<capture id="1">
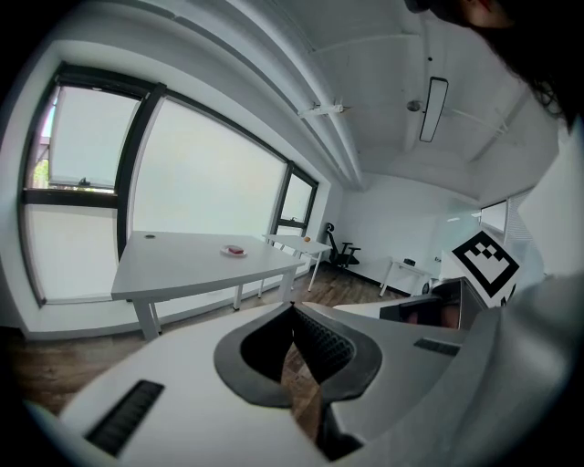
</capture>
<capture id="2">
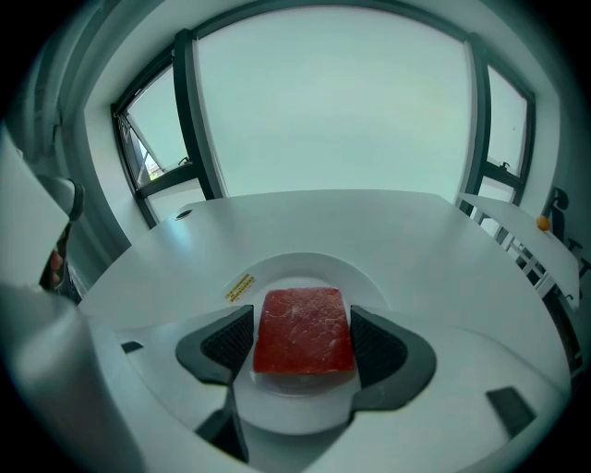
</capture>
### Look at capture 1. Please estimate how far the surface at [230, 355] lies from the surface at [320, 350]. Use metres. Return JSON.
{"estimate_m": 0.056}

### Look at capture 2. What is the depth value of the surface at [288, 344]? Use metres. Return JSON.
{"estimate_m": 0.064}

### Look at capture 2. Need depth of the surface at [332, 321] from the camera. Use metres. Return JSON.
{"estimate_m": 0.073}

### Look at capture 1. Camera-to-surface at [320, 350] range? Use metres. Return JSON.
{"estimate_m": 0.071}

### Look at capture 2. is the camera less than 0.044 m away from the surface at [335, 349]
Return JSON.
{"estimate": false}

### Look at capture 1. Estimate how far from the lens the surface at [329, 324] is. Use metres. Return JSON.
{"estimate_m": 0.070}

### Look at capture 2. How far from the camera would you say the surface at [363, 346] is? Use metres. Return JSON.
{"estimate_m": 0.060}

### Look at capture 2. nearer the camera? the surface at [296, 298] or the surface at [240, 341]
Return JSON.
{"estimate": "surface at [240, 341]"}

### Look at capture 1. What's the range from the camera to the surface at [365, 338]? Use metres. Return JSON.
{"estimate_m": 0.054}

